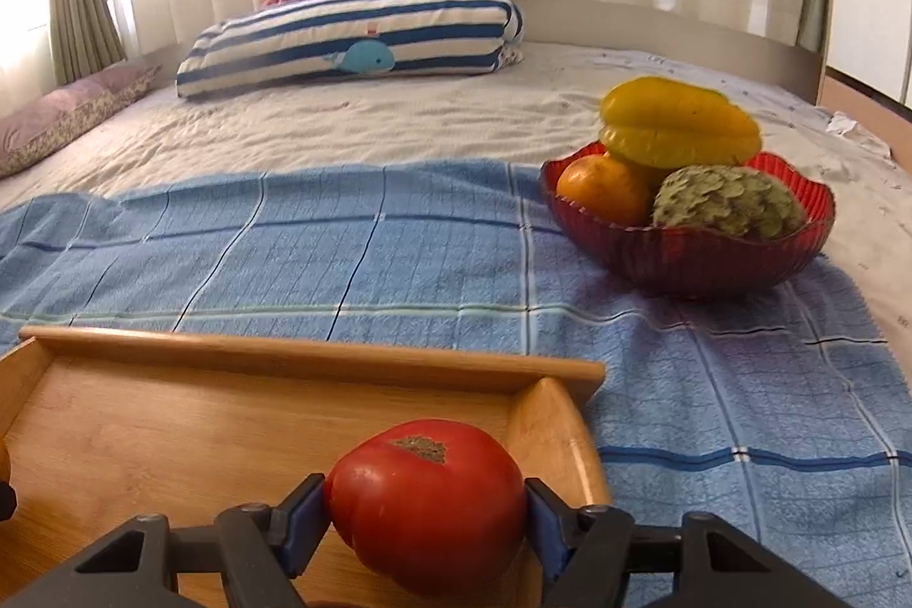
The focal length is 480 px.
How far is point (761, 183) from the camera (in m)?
0.209
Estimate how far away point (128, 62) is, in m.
1.161
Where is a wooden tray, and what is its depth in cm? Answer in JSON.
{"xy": [114, 424], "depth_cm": 21.8}
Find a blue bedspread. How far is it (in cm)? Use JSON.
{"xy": [772, 412], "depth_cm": 20.3}
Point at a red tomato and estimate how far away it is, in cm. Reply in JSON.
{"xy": [429, 505], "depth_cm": 11.0}
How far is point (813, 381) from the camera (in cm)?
21.3
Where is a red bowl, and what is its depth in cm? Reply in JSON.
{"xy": [665, 261], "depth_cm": 24.0}
